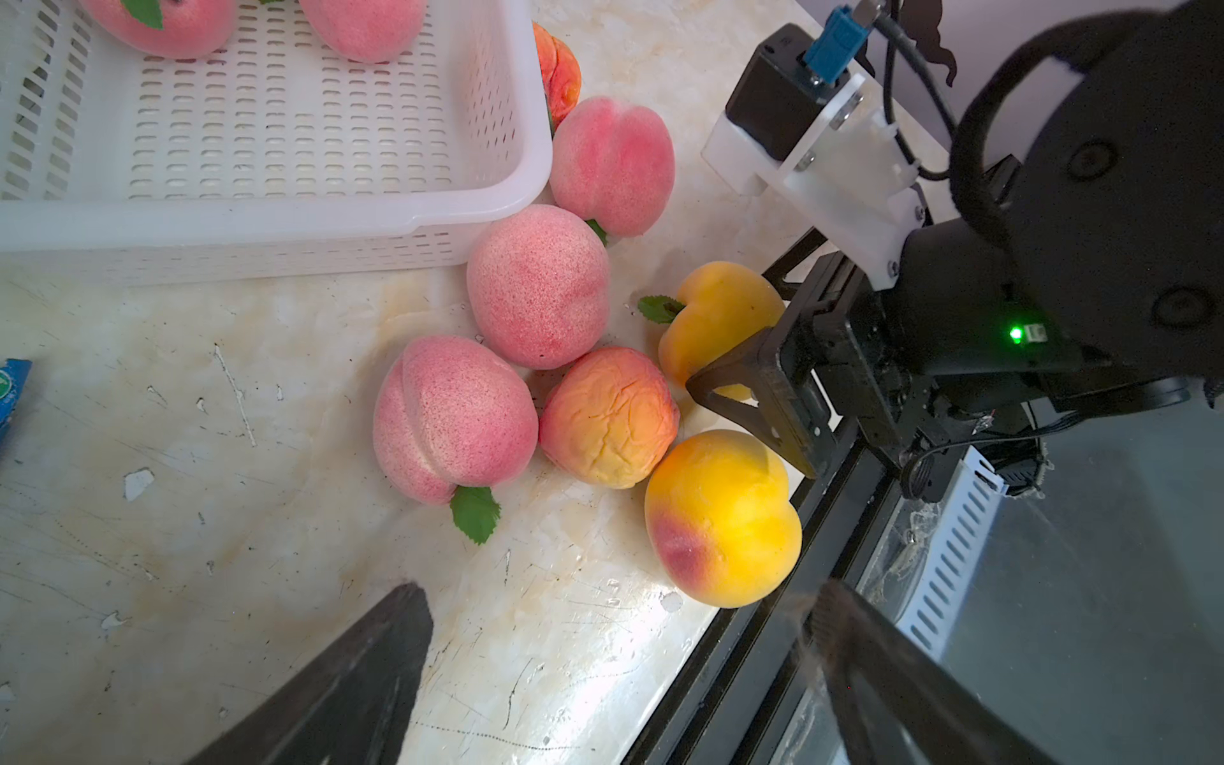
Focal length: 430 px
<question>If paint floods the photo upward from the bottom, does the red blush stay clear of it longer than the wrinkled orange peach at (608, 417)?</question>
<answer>no</answer>
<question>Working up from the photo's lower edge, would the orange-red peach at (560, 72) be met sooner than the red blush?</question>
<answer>no</answer>
